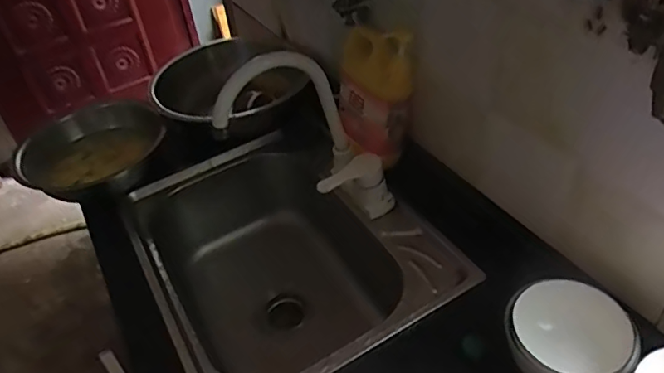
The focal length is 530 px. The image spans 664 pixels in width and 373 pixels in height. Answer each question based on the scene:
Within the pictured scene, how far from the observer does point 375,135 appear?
88.1cm

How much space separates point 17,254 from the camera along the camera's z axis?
180.5 cm

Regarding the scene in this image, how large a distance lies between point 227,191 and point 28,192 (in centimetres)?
124.6

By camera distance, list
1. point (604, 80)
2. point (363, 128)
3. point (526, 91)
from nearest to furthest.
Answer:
point (604, 80) < point (526, 91) < point (363, 128)

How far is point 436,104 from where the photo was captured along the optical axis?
79.8cm

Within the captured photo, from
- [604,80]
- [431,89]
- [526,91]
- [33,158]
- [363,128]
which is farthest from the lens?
[33,158]

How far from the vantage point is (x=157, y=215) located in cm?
98.7

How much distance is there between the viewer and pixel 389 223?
2.709 ft

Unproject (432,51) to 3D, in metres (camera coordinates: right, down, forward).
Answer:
(0.147, -0.197, 0.769)

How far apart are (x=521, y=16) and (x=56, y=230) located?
171.9 cm

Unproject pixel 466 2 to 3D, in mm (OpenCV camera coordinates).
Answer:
(180, -246, 703)

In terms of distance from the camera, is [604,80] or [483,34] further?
[483,34]

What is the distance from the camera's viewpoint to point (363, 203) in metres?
0.812

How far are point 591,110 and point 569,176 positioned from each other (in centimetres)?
8.6

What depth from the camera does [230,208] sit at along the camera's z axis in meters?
1.069

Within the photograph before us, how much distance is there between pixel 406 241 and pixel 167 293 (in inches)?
14.43

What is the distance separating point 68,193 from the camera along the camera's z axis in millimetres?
885

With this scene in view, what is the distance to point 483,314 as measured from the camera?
0.676 metres

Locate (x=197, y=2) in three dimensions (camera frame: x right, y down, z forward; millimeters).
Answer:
(-695, -952, 2713)

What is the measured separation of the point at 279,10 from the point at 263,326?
2.437 feet

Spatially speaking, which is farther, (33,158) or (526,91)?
(33,158)

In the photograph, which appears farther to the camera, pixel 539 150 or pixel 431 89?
pixel 431 89

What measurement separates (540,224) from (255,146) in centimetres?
54.8
